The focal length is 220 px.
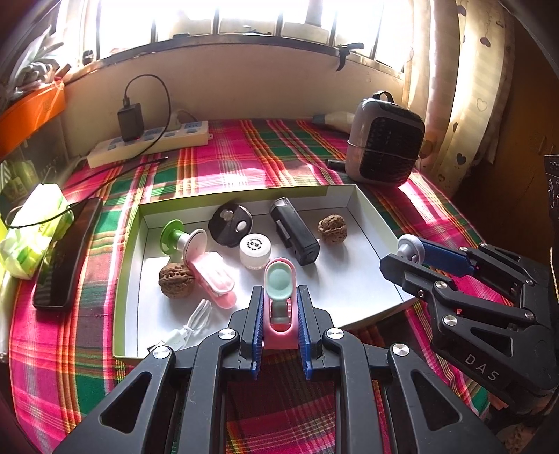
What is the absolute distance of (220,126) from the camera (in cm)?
41.2

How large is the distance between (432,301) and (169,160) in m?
0.36

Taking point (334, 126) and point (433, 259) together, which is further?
point (334, 126)

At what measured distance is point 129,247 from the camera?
14.9cm

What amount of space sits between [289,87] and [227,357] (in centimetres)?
53.7

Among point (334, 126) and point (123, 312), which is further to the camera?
point (334, 126)

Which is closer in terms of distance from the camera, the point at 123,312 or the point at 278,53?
the point at 123,312

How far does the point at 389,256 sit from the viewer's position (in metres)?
0.12

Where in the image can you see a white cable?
[190, 325]

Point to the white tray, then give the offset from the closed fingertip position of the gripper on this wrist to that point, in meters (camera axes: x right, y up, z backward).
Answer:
(363, 206), offset (0.095, 0.069, -0.093)

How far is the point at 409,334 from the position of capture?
6.12 inches

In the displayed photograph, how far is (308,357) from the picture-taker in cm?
6.9

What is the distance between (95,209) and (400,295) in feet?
1.18

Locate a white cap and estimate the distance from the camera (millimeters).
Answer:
(255, 250), 177 millimeters

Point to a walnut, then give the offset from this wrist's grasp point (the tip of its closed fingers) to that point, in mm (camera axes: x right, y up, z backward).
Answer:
[175, 279], offset (-76, 4, -13)

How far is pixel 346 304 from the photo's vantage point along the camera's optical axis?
0.17m

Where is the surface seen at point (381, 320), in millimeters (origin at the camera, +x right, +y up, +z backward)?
(90, -73, -164)

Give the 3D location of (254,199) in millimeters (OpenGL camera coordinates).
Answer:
(-25, 38, -212)

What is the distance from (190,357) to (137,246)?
142 millimetres

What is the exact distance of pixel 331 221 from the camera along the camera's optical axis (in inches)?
7.77

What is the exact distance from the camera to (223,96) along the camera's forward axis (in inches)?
15.67
